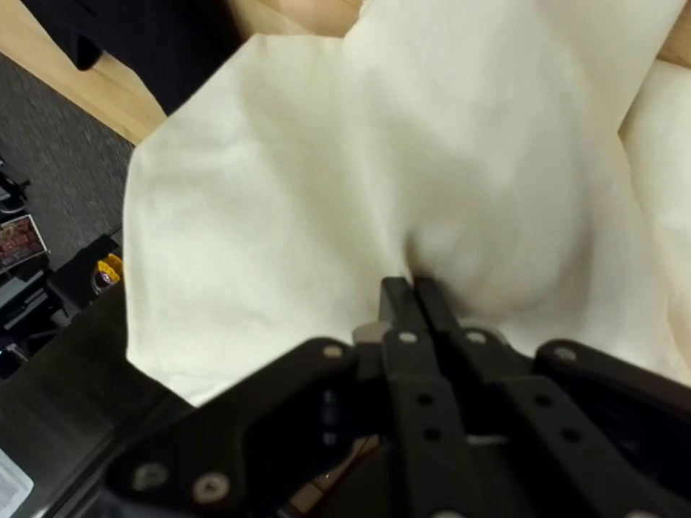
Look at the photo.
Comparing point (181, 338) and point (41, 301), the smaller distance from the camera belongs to point (181, 338).
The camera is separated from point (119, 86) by 413 mm.
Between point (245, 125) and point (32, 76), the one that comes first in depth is point (245, 125).
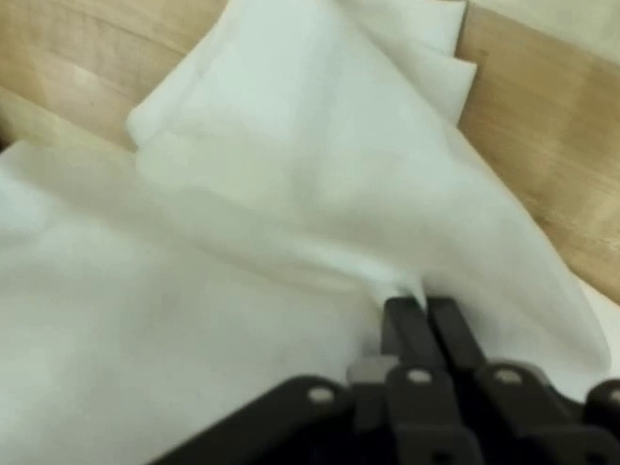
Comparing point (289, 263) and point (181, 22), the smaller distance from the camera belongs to point (289, 263).
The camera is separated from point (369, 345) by 170 mm.
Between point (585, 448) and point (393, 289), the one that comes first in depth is point (585, 448).
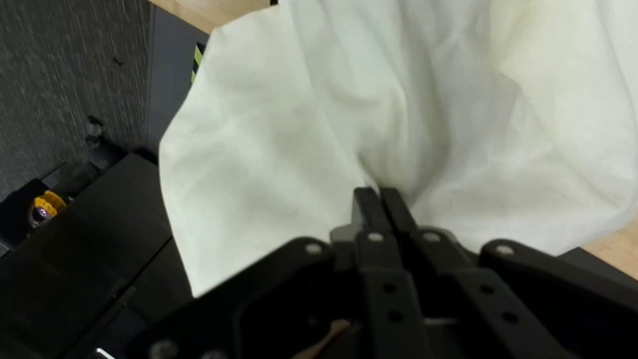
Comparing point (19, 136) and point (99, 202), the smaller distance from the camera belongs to point (99, 202).
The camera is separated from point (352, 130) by 177 mm.
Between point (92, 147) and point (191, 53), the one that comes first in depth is point (191, 53).
